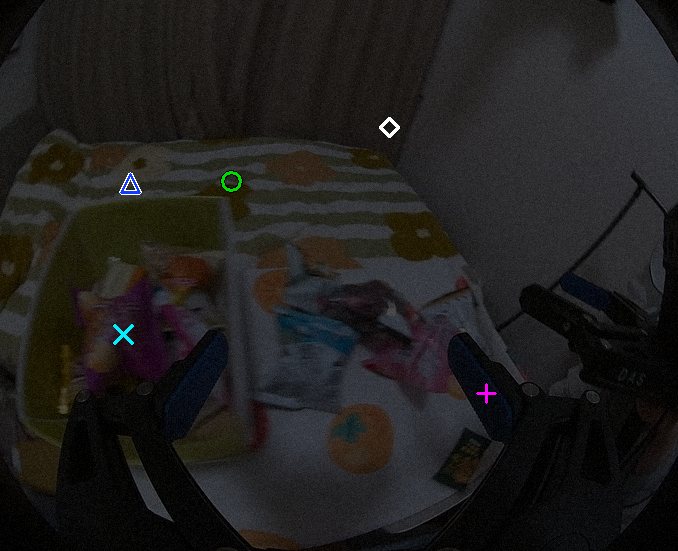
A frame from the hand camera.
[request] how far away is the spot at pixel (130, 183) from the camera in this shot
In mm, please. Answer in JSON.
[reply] {"estimate_mm": 732}
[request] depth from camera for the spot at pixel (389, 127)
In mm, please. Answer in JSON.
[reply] {"estimate_mm": 1361}
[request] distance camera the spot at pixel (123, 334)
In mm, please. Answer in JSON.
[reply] {"estimate_mm": 176}
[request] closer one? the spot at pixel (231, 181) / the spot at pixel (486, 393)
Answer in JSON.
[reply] {"estimate": "spot at pixel (486, 393)"}
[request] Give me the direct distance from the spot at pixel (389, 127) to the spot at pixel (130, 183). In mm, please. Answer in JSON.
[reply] {"estimate_mm": 1344}
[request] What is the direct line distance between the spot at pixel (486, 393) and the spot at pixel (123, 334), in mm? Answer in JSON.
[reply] {"estimate_mm": 274}
